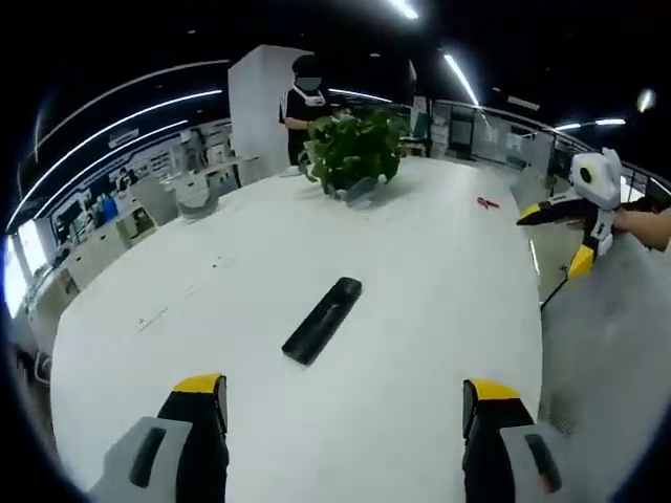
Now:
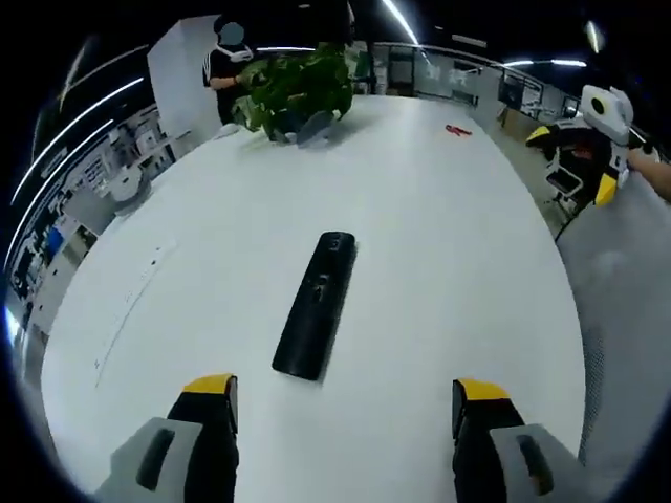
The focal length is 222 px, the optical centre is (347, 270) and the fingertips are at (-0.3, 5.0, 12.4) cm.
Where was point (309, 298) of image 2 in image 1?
[319, 315]
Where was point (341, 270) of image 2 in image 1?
[346, 304]
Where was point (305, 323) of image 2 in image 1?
[312, 329]
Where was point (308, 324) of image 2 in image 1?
[313, 330]
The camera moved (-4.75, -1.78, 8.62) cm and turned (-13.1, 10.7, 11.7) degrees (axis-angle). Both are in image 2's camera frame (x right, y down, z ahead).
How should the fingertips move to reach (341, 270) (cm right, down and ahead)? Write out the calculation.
Same point in image 1: (346, 304)
Lens distortion: small
Corrected for the turn = (346, 304) rotated by (13.1, -10.7, -11.7) degrees = (306, 257)
Shift in x = 306 - 341 = -35 px
Pixels from centre = 306 - 347 = -41 px
Depth = (focal length * move right - pixels from centre * move ahead) / shift = (222 * (-4.75) - (-41) * 8.62) / (-35) = (-1054.5 - (-353.42)) / (-35) = -701.08 / (-35) = 20.0 cm
Right of the camera = (x - centre x) * depth / focal length = (341 - 347) * 20.0 / 222 = -0.5 cm
Down from the camera = (y - centre y) * depth / focal length = (270 - 270) * 20.0 / 222 = 0.0 cm
Offset = (right, down, depth) - fingertips = (-0.5, 0.0, 20.0) - (-0.3, 5.0, 12.4) = (-0.2, -5.0, 7.6) cm
Between the fingers? no
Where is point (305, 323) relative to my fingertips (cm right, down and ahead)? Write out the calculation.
Same point in image 1: (312, 329)
Lens distortion: small
Corrected for the turn = (312, 329) rotated by (13.1, -10.7, -11.7) degrees = (278, 289)
Shift in y = 289 - 323 = -34 px
Pixels from centre = 289 - 270 = 19 px
Depth = (focal length * move down - pixels from centre * move ahead) / shift = (222 * (-1.78) - 19 * 8.62) / (-34) = (-395.16 - 163.78) / (-34) = -558.94 / (-34) = 16.4 cm
Right of the camera ≈ -3.2 cm
Down from the camera ≈ 4.1 cm
Offset = (right, down, depth) - fingertips = (-3.2, 4.1, 16.4) - (-0.3, 5.0, 12.4) = (-2.9, -0.9, 4.0) cm
Between the fingers? no
